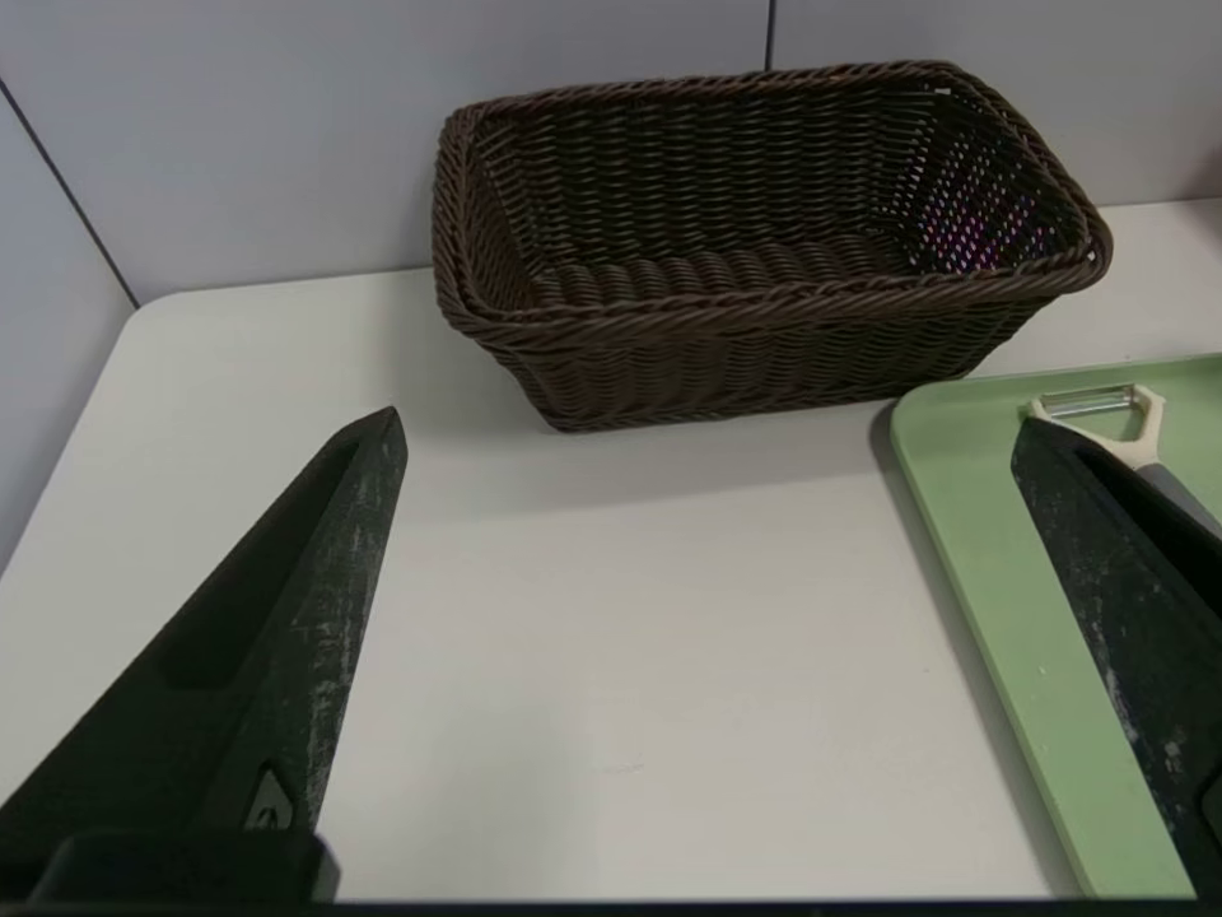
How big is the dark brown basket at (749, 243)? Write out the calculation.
Actual size ≈ 29.5 cm
Edge pixels: (434, 273), (1094, 207)
Apparent size = √((1094 − 434)² + (273 − 207)²) = 663 px
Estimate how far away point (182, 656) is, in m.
0.075
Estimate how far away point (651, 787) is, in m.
0.303
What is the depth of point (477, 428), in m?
0.432
